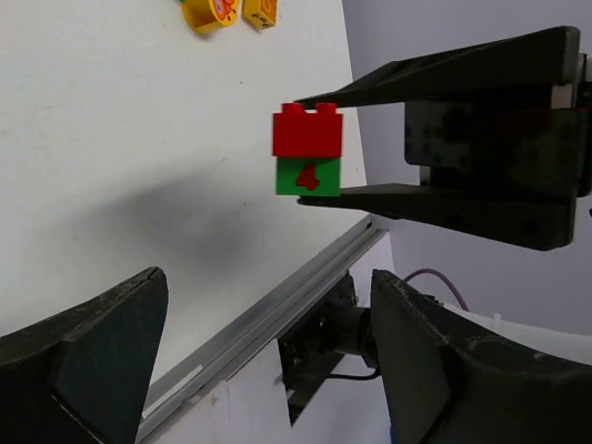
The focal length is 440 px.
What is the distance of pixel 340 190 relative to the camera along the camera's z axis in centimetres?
21.4

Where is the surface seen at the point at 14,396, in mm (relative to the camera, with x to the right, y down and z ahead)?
(-43, 27, 65)

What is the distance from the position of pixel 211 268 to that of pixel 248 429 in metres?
0.179

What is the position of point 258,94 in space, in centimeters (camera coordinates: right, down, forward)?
(-4.1, -13.8, 47.6)

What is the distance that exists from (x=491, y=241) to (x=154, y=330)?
71.1 centimetres

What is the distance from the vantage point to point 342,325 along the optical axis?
0.548 m

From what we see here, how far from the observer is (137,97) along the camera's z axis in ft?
1.107

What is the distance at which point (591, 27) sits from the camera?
22.98 inches

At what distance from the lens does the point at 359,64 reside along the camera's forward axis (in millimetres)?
738

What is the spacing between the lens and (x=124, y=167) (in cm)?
32.7

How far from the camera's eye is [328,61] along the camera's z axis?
24.41 inches

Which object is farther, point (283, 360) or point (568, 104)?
point (283, 360)

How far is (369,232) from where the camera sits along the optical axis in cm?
75.5

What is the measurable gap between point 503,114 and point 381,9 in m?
0.565

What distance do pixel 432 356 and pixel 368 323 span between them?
46.5 centimetres

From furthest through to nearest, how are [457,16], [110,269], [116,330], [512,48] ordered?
[457,16]
[110,269]
[512,48]
[116,330]

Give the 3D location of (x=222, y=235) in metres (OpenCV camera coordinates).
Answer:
(-0.071, 0.014, 0.422)

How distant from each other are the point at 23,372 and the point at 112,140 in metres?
0.281

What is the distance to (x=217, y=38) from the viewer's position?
0.419 meters

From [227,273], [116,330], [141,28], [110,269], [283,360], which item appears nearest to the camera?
[116,330]

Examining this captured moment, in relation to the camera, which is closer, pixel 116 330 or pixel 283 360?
pixel 116 330

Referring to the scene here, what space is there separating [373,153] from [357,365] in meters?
0.359

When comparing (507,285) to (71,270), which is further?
(507,285)
